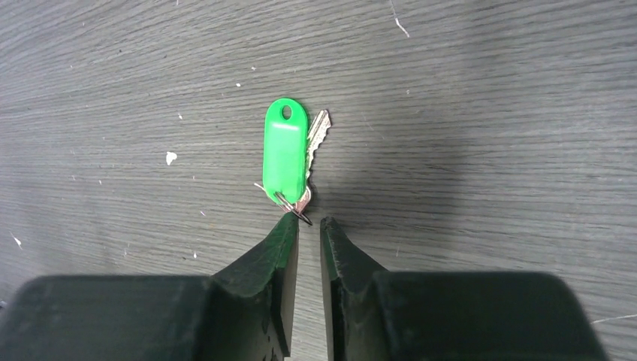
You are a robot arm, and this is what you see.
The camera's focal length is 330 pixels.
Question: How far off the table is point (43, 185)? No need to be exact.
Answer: Approx. 0 millimeters.

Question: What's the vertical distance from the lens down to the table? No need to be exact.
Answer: Approx. 126 millimeters.

